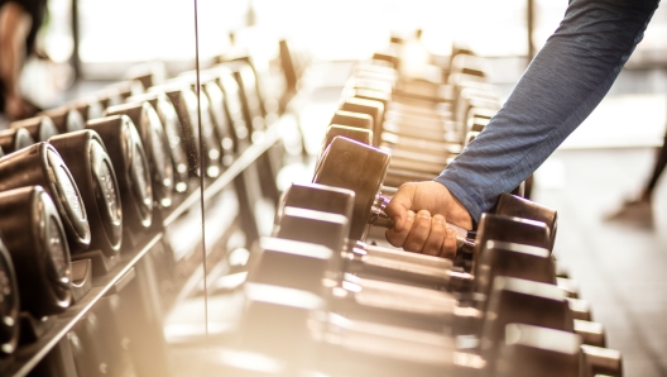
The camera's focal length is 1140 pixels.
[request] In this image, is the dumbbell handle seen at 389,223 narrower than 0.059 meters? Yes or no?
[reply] yes
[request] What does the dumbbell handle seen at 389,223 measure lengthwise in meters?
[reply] 0.12 meters
